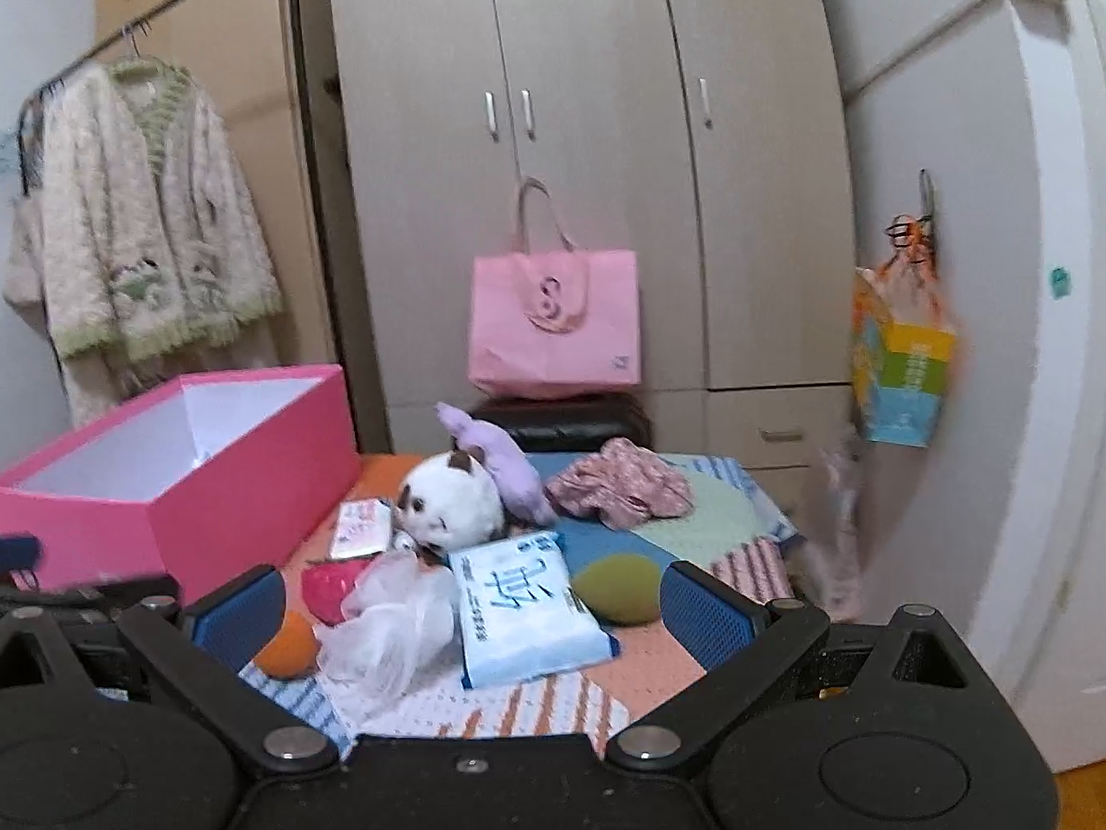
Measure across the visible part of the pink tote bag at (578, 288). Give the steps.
True size ≈ 31.5 cm
Opposite edges: (472, 288), (637, 288)
Apparent size = 637 - 472 = 165 px
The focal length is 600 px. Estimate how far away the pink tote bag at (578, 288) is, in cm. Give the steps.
Depth = focal length × true size / apparent size = 600 × 31.5 / 165 = 114.5 cm
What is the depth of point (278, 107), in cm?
123.9
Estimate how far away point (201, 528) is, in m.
0.341
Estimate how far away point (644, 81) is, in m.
0.995
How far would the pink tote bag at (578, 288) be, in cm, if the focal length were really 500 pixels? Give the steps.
Depth = focal length × true size / apparent size = 500 × 31.5 / 165 = 95.5 cm
